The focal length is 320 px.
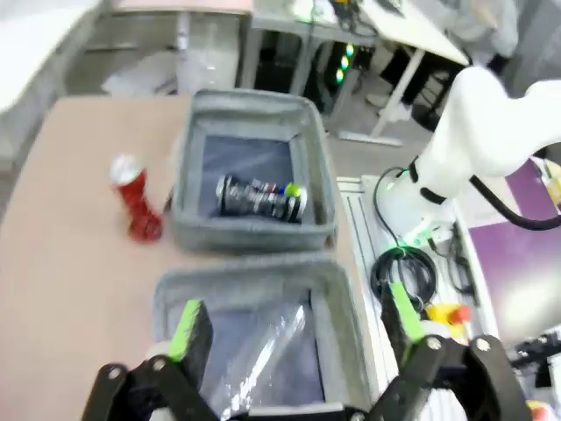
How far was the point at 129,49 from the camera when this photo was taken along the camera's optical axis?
2.143 metres

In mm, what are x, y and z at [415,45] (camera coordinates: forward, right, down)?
(1354, 682, -867)

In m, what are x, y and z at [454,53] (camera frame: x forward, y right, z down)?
(1.470, 0.995, -0.936)

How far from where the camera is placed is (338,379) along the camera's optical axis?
14.12 inches

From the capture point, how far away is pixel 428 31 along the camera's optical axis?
156.2 cm

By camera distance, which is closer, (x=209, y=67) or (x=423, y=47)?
(x=423, y=47)

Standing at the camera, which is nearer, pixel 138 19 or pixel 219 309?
pixel 219 309

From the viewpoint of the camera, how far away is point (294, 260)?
1.141 ft

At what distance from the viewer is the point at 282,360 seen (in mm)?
383

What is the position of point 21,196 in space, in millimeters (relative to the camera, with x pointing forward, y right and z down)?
(412, -444, -34)

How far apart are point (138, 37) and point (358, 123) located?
1.988 metres

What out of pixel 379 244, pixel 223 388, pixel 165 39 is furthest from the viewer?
pixel 165 39

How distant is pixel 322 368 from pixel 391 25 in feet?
5.513

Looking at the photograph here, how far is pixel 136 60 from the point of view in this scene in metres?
2.085

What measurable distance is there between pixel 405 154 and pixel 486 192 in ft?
5.338

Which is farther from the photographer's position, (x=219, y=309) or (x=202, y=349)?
(x=219, y=309)

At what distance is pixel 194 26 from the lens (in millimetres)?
1630

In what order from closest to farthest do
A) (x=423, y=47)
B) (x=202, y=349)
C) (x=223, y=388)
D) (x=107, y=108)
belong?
1. (x=202, y=349)
2. (x=223, y=388)
3. (x=107, y=108)
4. (x=423, y=47)

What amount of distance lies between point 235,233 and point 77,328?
254 millimetres

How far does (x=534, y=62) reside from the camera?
75.44 inches

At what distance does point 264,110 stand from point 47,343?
0.520m

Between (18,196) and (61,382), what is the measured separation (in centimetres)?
31.8

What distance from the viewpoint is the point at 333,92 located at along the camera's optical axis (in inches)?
74.36
